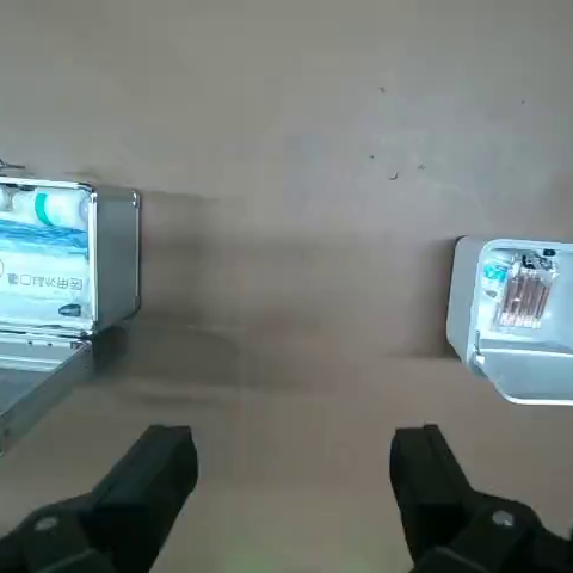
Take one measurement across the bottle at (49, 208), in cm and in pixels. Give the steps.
Actual size ≈ 3.8 cm
Opposite edges: (48, 224), (52, 188)
Size in the image = sqrt((52 - 48)^2 + (224 - 188)^2) = 36 px
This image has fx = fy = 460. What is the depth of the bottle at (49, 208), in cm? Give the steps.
Distance = focal length * actual size / size in the image = 460 * 3.8 / 36 = 48.6 cm
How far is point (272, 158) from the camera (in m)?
0.564
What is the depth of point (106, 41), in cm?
54.1
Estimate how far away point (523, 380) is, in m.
0.430
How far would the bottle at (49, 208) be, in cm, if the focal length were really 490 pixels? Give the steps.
Distance = focal length * actual size / size in the image = 490 * 3.8 / 36 = 51.7 cm
